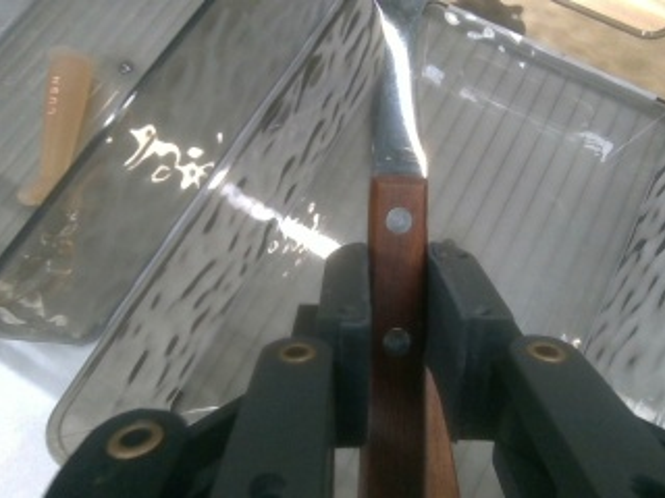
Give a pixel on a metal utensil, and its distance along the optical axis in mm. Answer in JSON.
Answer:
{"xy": [395, 218], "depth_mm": 86}

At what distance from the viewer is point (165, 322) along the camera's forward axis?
157 millimetres

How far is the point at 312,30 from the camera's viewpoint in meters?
0.24

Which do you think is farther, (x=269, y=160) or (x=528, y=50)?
(x=528, y=50)

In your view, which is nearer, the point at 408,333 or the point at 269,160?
the point at 408,333

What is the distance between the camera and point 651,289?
0.17 metres

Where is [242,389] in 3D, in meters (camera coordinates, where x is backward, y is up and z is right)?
(-0.200, -0.062, -0.039)

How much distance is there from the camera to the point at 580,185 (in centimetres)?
21.8

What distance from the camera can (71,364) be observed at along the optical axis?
0.21 metres

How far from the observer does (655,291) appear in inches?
6.42

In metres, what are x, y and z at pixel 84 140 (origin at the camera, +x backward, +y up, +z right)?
(-0.231, 0.054, -0.123)

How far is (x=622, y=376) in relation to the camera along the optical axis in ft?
0.51

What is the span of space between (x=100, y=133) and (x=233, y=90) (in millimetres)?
71

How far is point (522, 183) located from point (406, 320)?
16.2 cm

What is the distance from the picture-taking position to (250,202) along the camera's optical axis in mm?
172

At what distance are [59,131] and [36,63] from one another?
0.06 meters

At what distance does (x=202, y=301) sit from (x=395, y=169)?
0.11 meters

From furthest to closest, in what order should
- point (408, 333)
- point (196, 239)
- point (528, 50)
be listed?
point (528, 50) > point (196, 239) > point (408, 333)
